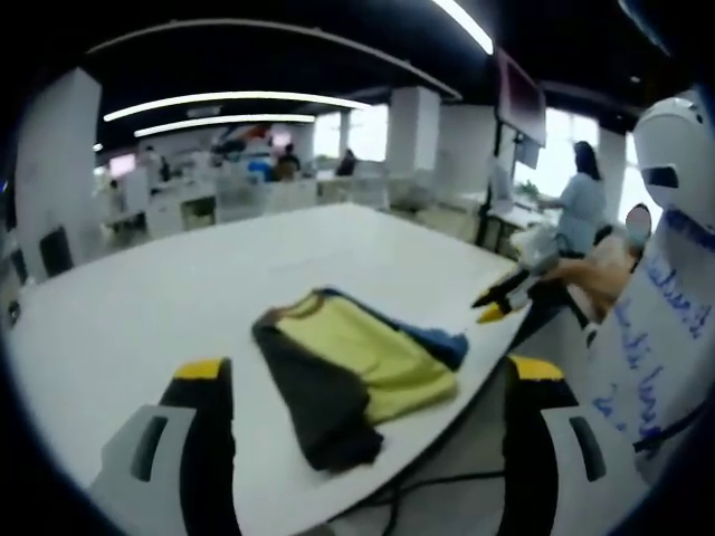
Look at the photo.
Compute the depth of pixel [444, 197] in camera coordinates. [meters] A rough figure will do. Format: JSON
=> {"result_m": 5.30}
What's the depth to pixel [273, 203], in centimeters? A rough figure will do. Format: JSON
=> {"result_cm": 234}
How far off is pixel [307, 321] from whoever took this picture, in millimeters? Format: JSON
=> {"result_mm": 458}
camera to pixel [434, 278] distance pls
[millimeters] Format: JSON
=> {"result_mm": 668}
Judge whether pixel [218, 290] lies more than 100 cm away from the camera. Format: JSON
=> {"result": false}
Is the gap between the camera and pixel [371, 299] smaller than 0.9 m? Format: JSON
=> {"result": true}
